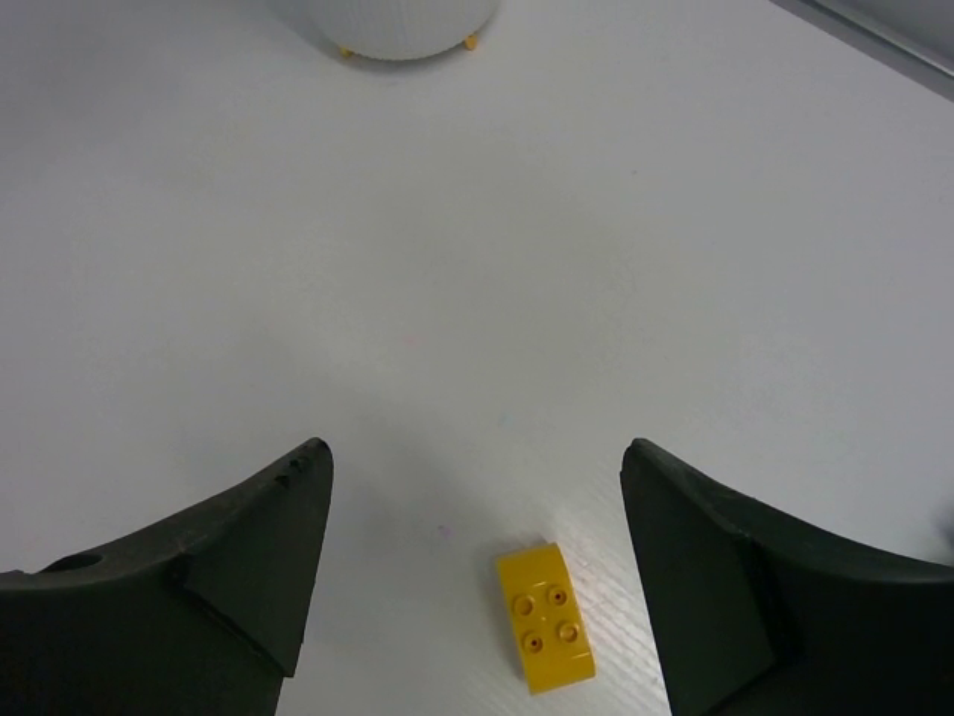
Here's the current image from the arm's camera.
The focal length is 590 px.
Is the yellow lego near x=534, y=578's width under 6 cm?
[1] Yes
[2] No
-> 1
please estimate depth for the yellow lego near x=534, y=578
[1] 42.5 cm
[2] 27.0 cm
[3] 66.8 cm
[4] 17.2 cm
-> 2
